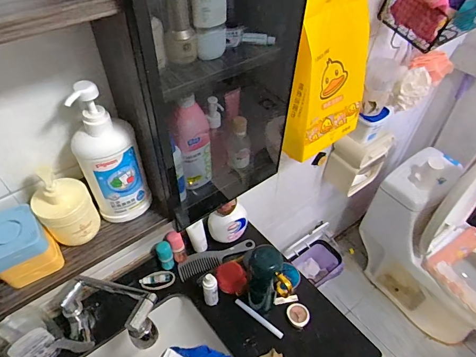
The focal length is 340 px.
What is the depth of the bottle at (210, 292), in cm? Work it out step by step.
Edges: (208, 273), (213, 306)
Physical size ~ 7.6 cm
Size in pixels = sqrt((213 - 208)**2 + (306 - 273)**2) = 33 px
Depth = focal length * physical size / size in pixels = 340 * 7.6 / 33 = 78.3 cm
